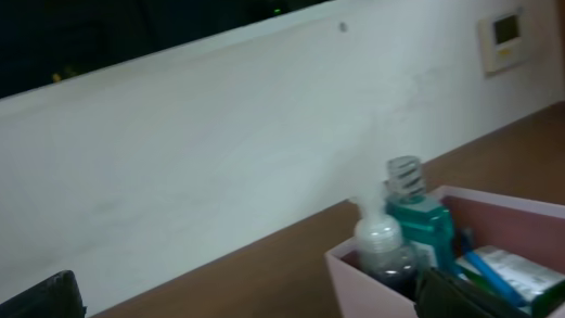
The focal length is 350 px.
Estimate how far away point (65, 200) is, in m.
0.57
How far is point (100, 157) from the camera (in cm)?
57.8
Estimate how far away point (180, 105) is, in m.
0.61
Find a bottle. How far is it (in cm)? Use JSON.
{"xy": [418, 211], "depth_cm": 32.9}
